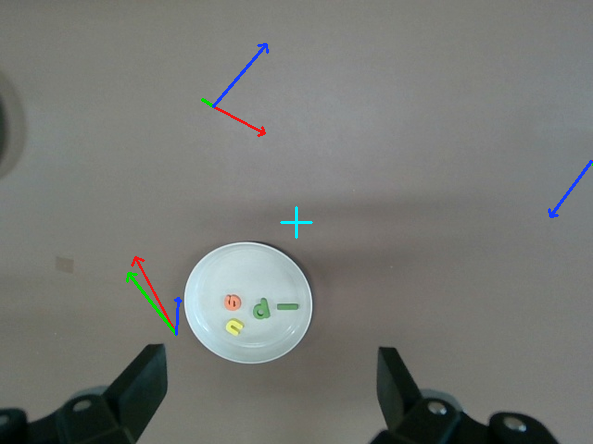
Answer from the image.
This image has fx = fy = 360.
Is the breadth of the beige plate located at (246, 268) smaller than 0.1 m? no
